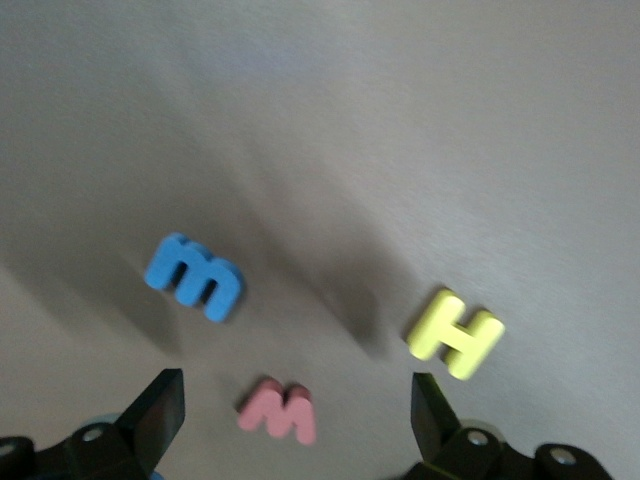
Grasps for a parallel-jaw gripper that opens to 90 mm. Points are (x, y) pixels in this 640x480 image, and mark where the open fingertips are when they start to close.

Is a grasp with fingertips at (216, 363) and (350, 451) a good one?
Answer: Yes

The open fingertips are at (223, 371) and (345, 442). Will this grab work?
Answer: Yes

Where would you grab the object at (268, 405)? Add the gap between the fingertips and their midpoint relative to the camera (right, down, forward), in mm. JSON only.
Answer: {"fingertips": [[271, 443], [296, 365]], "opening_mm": 44, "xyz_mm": [-18, 75, 179]}

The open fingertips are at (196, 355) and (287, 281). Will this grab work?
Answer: No

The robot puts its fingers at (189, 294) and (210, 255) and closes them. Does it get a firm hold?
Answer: No

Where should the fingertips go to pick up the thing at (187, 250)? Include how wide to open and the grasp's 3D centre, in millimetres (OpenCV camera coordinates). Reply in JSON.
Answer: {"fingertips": [[175, 317], [225, 229]], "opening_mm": 46, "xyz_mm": [-52, 13, 163]}

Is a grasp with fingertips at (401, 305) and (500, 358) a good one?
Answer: Yes

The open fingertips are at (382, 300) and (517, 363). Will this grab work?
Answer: Yes

